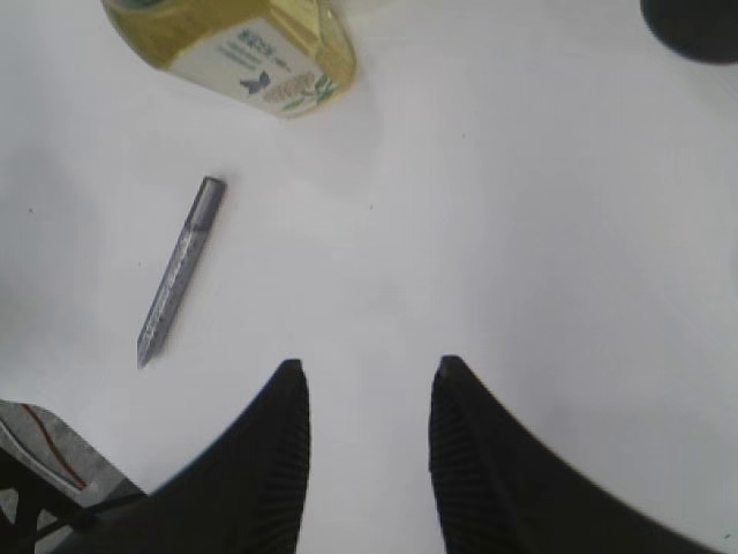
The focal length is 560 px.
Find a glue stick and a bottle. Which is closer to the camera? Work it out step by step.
Glue stick: pixel (179, 271), depth ≈ 34.6 cm
Bottle: pixel (248, 47), depth ≈ 22.4 cm
Compare the depths: 22.4 < 34.6
Closer: bottle
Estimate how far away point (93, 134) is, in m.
0.372
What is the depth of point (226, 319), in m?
0.352
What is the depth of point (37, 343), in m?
0.393
